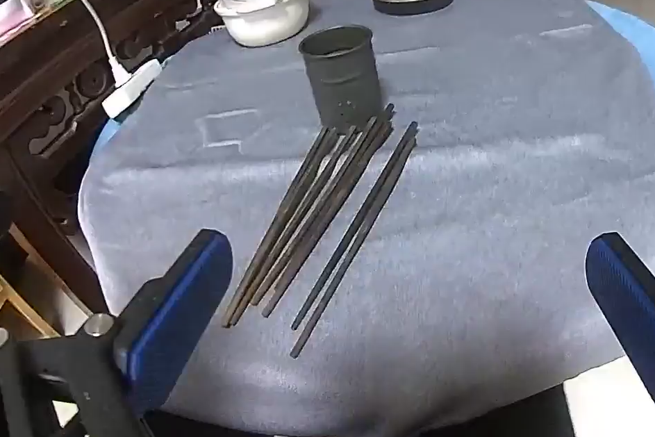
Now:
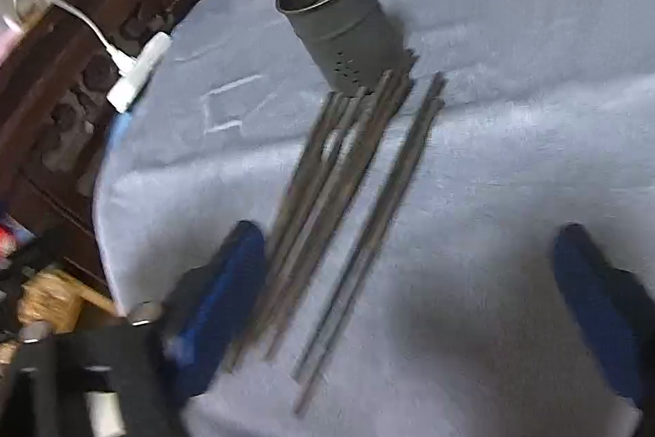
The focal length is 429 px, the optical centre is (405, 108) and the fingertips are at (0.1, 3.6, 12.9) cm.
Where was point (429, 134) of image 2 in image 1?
[405, 163]
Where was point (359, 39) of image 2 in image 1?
[357, 89]
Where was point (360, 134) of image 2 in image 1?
[351, 158]
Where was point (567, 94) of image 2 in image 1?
[510, 145]
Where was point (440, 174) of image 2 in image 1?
[413, 189]
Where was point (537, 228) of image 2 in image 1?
[484, 227]
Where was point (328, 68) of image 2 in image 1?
[326, 108]
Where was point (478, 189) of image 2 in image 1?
[441, 201]
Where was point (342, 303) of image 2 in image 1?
[337, 272]
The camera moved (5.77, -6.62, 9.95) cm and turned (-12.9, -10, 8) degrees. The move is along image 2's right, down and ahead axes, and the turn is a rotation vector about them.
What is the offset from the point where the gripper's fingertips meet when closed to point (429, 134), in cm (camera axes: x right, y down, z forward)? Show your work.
Match in image 1: (405, 163)
Lens distortion: small
With the camera's turn undone = (405, 163) rotated by (12.9, 10, -8) degrees = (482, 60)
Disparity in y = 60 - 134 = -74 px
Pixels from centre = 60 - 108 = -48 px
Depth = (focal length × move down - pixels from centre × move ahead) / disparity = (429 × (-6.62) - (-48) × 9.95) / (-74) = (-2839.98 - (-477.6)) / (-74) = -2362.38 / (-74) = 31.9 cm
Right of the camera = (x - centre x) × depth / focal length = (429 - 405) × 31.9 / 429 = 1.8 cm
Down from the camera = (y - centre y) × depth / focal length = (134 - 108) × 31.9 / 429 = 1.9 cm
From the fingertips = (right, down, depth) - fingertips = (1.8, 1.9, 31.9) - (0.1, 3.6, 12.9) = (1.7, -1.7, 19.0) cm
Would closing now pinch that exact spot? no
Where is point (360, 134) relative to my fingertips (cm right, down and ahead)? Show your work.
Match in image 1: (351, 158)
Lens distortion: small
With the camera's turn undone = (351, 158) rotated by (12.9, 10, -8) degrees = (427, 63)
Disparity in y = 63 - 134 = -71 px
Pixels from centre = 63 - 108 = -45 px
Depth = (focal length × move down - pixels from centre × move ahead) / disparity = (429 × (-6.62) - (-45) × 9.95) / (-71) = (-2839.98 - (-447.75)) / (-71) = -2392.23 / (-71) = 33.7 cm
Right of the camera = (x - centre x) × depth / focal length = (360 - 405) × 33.7 / 429 = -3.5 cm
Down from the camera = (y - centre y) × depth / focal length = (134 - 108) × 33.7 / 429 = 2.0 cm
From the fingertips = (right, down, depth) - fingertips = (-3.5, 2.0, 33.7) - (0.1, 3.6, 12.9) = (-3.6, -1.6, 20.8) cm
Would closing now pinch that exact spot? no
